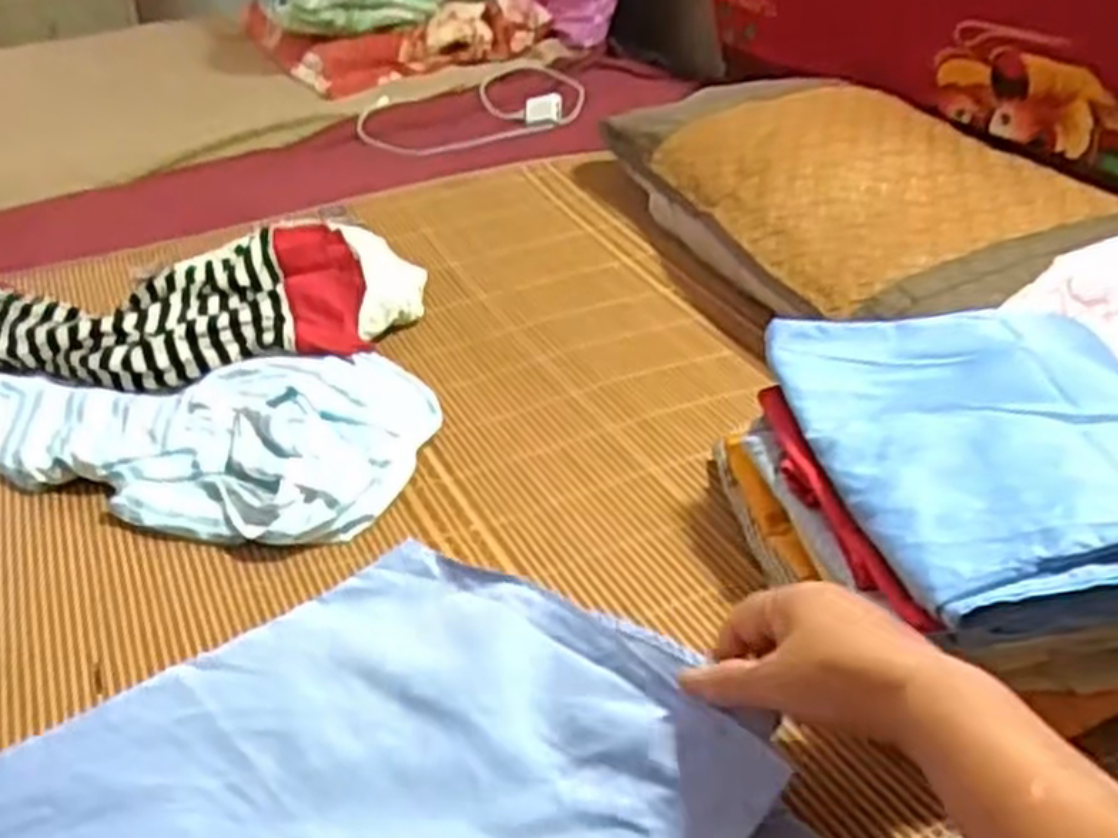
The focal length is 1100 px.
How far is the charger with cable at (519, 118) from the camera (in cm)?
158.5
